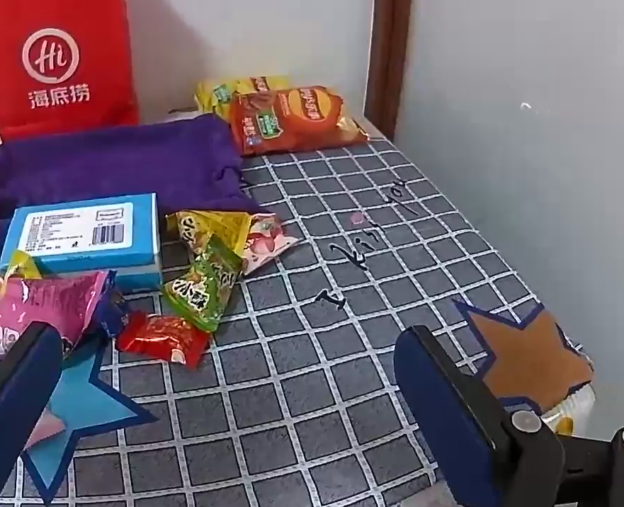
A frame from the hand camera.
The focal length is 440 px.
how far away is pixel <405, 171> from the camera in this shot
Report lengths in centimeters.

61.1 centimeters

how far away is pixel <373, 368> from the camera in this shot
Report lengths in centimeters.

35.9 centimeters

how far away is pixel <450, 218> from the camera in this shot
Report lengths in centimeters.

53.3 centimeters

how far away is pixel <28, 311> from the camera in this shot
Report lengths in centimeters.

29.5 centimeters

how far away is pixel <25, 351> from the camera in this shot
Report lengths in centimeters.

7.7 centimeters

